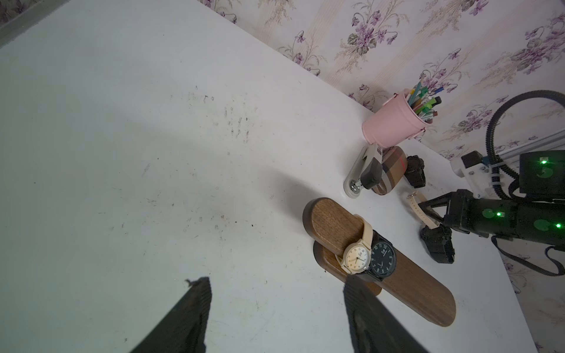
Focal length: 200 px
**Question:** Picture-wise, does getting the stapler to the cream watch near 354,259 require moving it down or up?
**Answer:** Down.

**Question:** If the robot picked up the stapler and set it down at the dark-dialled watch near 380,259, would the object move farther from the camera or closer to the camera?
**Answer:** Closer.

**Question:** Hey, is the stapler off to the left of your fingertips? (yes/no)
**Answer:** No.

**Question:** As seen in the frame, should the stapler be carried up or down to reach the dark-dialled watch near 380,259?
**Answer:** Down.

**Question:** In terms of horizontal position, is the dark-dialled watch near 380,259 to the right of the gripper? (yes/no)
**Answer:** Yes.

